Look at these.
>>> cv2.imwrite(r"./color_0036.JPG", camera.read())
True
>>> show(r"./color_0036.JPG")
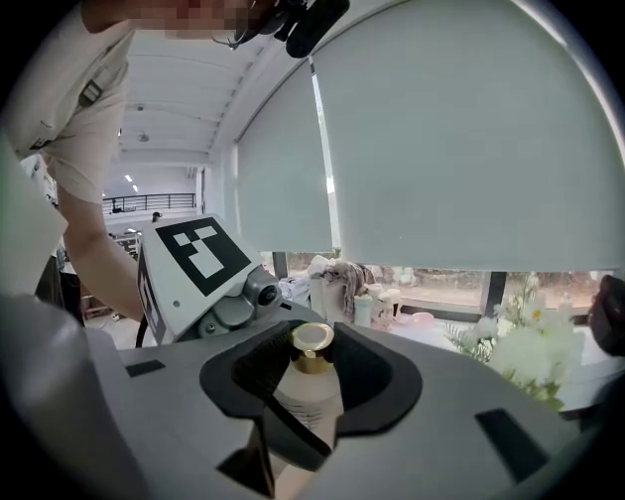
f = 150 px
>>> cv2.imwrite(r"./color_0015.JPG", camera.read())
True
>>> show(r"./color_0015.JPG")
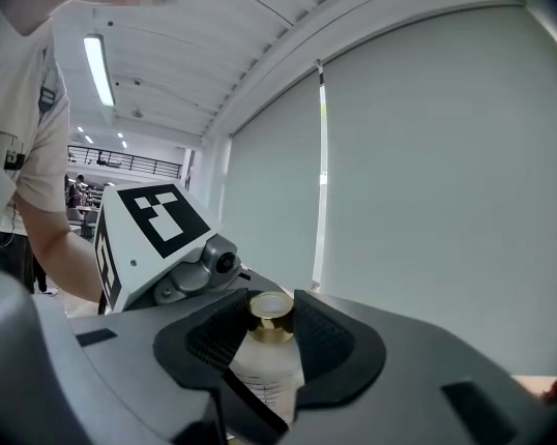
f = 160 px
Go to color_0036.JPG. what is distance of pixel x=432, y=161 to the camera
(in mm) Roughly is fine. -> 495
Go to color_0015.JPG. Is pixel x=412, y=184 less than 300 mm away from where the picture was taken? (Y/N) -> N
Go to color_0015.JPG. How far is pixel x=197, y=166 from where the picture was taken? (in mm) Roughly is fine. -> 3353
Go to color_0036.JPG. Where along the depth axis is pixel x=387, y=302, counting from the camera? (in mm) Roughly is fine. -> 611
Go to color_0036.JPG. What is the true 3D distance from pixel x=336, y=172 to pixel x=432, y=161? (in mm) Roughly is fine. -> 540
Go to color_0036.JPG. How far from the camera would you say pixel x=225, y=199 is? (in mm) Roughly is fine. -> 2024
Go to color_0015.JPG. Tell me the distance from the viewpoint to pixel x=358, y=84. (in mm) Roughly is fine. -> 745
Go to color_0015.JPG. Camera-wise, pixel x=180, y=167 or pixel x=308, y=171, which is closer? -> pixel x=308, y=171
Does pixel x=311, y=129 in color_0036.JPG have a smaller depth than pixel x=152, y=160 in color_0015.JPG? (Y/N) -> Y
